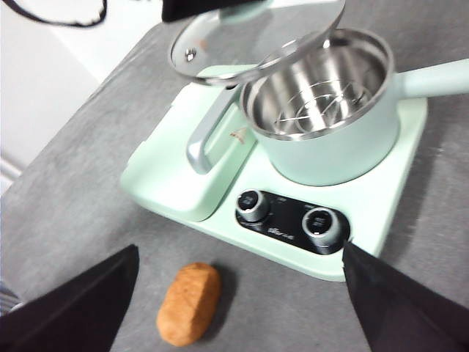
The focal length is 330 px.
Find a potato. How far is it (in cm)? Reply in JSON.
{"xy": [187, 308], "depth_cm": 35.5}
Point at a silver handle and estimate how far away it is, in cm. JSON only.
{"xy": [201, 164], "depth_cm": 39.3}
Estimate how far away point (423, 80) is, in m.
0.311
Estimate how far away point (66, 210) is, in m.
0.640
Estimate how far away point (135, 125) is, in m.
0.723
